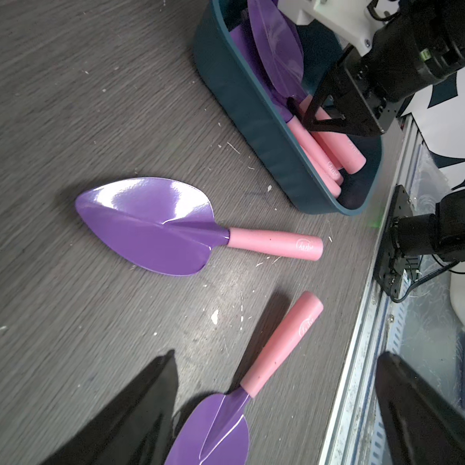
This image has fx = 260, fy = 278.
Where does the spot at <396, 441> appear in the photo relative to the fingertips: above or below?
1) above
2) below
2

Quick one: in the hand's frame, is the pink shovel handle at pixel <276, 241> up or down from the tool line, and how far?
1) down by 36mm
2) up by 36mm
1

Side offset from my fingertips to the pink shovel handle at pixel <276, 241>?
right by 5mm

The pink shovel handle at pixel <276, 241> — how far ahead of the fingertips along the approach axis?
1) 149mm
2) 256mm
1

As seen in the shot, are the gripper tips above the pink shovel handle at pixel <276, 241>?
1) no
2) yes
1

